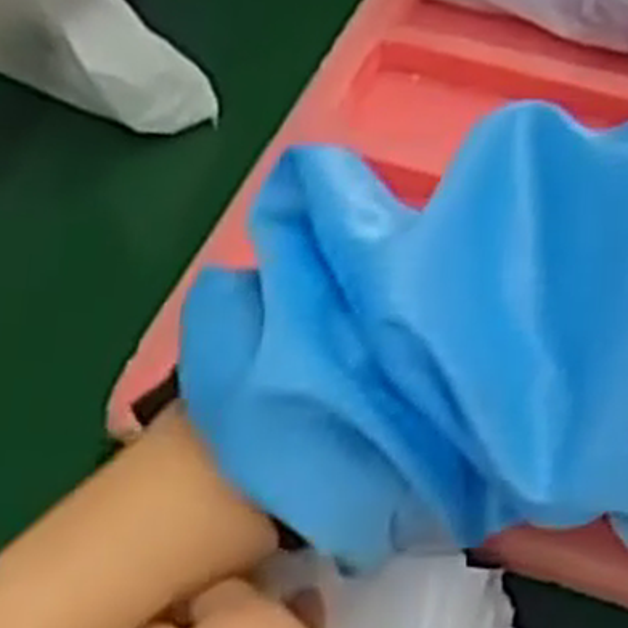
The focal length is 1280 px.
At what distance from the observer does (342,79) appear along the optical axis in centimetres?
65.2

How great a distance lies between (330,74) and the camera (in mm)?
651

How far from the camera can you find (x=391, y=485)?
387 mm

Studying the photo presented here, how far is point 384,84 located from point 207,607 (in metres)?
0.335

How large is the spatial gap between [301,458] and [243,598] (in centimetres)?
5.1

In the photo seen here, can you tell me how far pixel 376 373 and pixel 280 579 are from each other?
0.336 ft

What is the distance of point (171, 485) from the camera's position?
1.313ft

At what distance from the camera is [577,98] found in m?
0.621

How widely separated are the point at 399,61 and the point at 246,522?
33.1cm

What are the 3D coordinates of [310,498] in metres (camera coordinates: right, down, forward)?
(-0.001, 0.055, 0.383)

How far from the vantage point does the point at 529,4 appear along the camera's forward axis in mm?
656

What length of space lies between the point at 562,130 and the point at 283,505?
0.146m

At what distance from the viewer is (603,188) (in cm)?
37.3

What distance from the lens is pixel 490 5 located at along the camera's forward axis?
0.668m

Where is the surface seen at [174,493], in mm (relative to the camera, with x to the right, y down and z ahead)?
(-42, 55, 400)

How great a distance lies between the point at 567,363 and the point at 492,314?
0.026 m

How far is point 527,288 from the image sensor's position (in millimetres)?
364

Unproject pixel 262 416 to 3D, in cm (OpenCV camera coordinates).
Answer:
(-1.4, 2.9, 37.2)
